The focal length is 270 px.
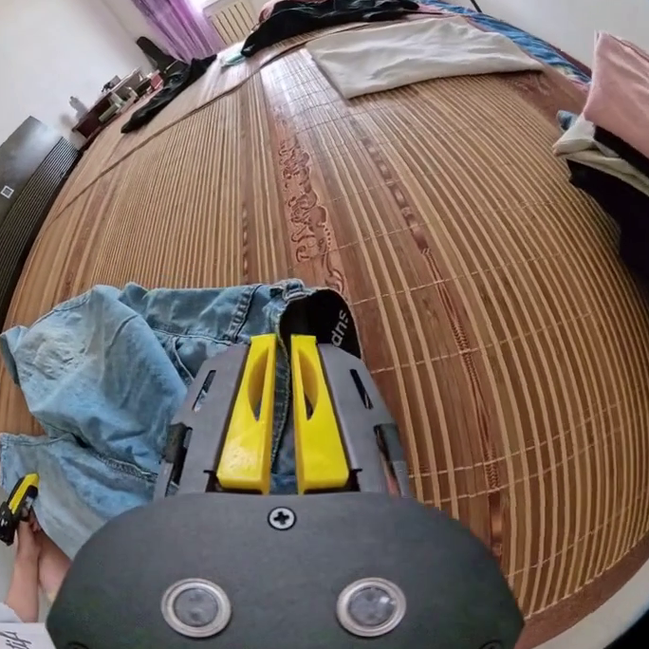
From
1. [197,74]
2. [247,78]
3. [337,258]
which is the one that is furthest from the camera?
[197,74]

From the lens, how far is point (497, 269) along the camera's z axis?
235 millimetres

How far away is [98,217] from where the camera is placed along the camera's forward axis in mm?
615

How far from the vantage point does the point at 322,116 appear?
1.313 feet

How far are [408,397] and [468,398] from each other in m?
0.051

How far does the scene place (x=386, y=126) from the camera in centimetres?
34.8

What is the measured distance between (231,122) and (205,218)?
347mm

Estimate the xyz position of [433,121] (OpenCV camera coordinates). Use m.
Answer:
(0.179, -0.306, 0.328)

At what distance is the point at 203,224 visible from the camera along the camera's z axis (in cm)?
41.3

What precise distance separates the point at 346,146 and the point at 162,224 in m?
0.389

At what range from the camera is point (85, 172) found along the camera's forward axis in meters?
0.970

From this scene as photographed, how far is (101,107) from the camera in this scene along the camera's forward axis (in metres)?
1.400

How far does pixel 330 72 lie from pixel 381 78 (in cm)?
12.9

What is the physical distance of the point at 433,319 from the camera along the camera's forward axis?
23.8cm

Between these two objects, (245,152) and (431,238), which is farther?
(245,152)

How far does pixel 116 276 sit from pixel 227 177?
31.7 cm

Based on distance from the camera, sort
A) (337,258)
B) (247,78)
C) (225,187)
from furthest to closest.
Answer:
(247,78), (225,187), (337,258)

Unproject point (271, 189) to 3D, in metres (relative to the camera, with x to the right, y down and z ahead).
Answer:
(-0.077, -0.207, 0.373)

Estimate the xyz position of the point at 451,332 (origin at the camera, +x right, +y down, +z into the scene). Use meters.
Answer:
(0.114, 0.008, 0.229)

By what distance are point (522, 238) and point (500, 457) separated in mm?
214

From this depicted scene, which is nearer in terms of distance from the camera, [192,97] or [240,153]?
[240,153]

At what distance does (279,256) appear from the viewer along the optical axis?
319mm

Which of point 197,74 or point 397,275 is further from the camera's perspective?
point 197,74
